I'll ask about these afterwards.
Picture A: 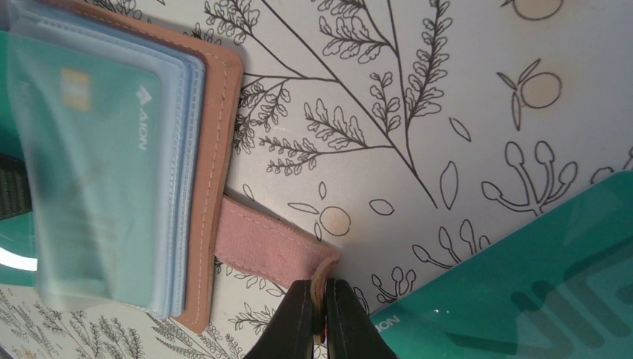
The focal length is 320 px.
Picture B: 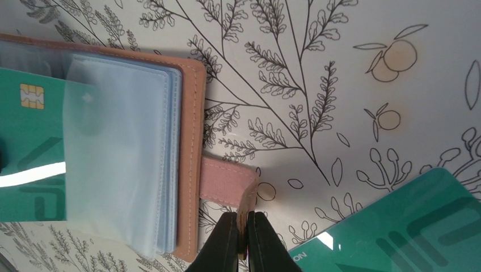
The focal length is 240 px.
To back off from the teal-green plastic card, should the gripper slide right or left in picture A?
right
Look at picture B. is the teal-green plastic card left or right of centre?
left
